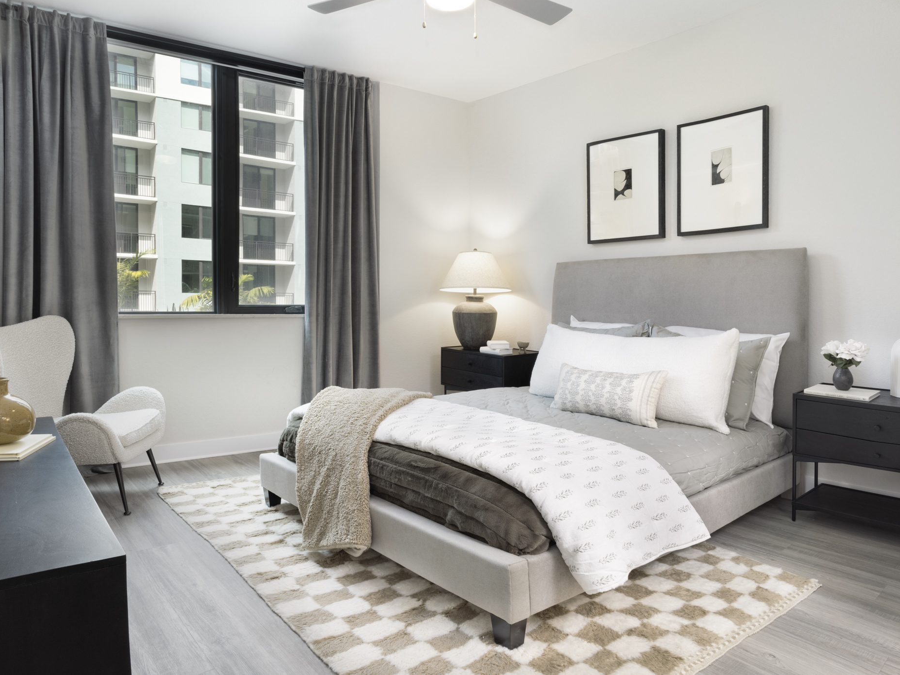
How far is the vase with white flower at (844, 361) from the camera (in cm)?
273.8
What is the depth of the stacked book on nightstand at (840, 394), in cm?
271.5
